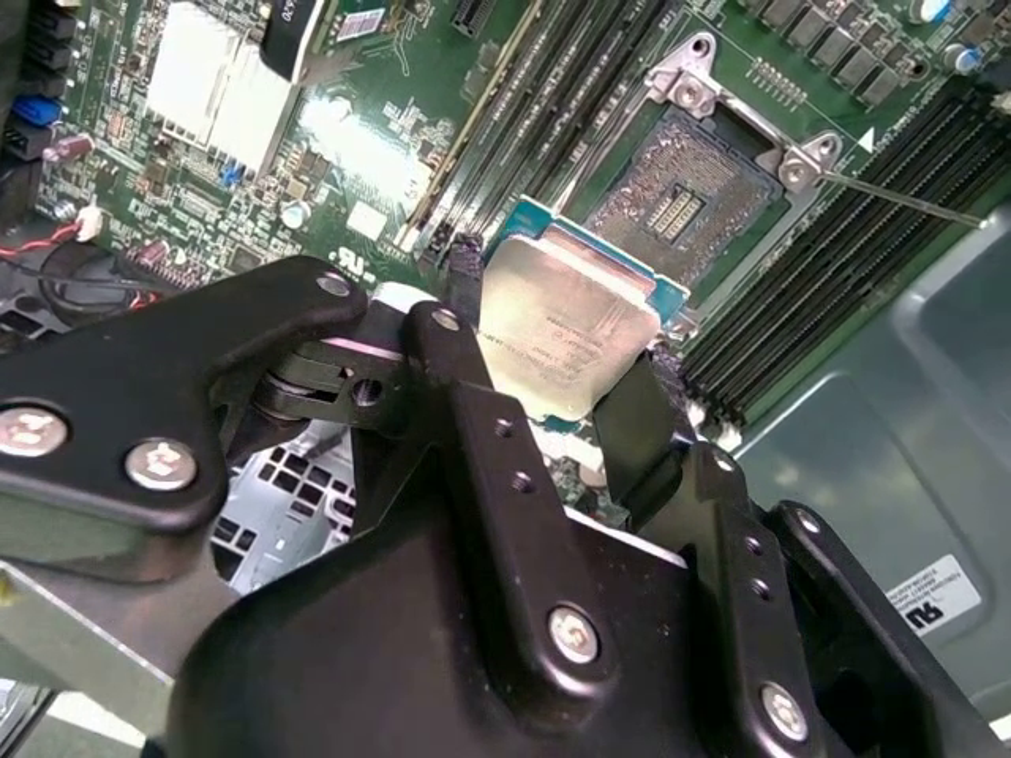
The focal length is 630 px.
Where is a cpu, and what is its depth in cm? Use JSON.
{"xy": [577, 308], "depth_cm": 14.2}
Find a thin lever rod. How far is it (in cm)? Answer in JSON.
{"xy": [901, 196], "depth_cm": 21.6}
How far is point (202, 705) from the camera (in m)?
0.050
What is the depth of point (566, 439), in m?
0.237
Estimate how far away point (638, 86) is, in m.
0.207
